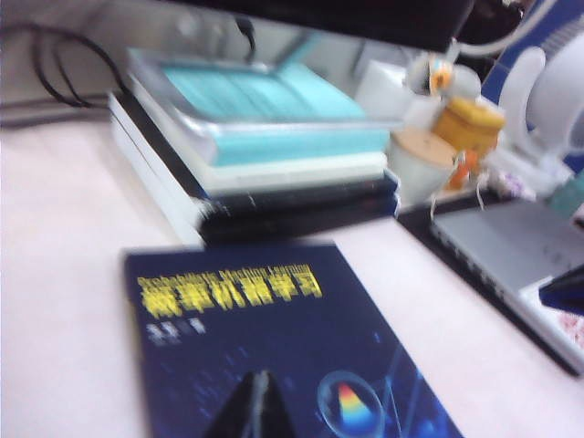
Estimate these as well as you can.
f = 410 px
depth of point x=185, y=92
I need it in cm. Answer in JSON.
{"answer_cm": 39.3}
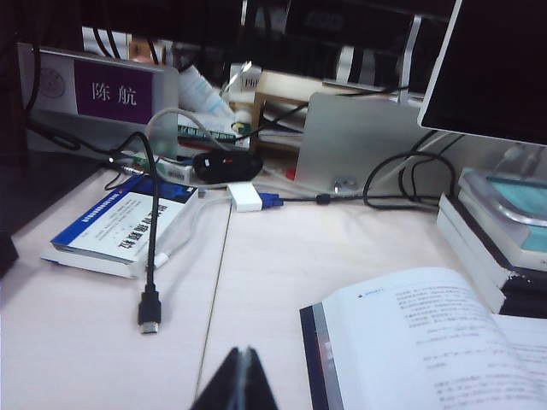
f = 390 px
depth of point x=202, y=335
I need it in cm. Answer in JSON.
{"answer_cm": 35.5}
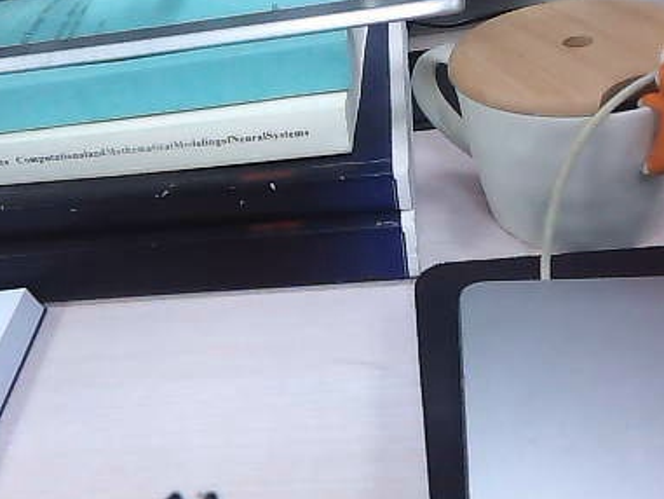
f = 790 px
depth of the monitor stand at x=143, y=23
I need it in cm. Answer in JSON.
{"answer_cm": 38.6}
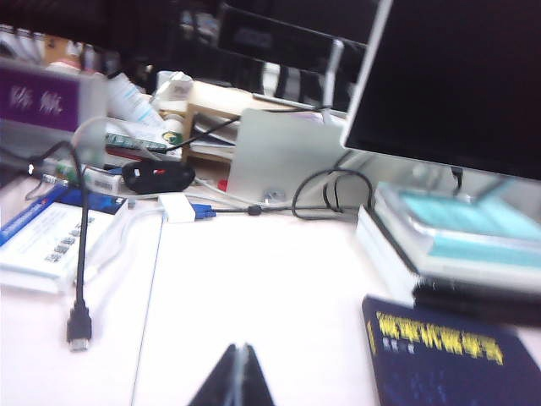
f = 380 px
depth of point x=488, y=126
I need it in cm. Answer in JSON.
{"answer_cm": 50.5}
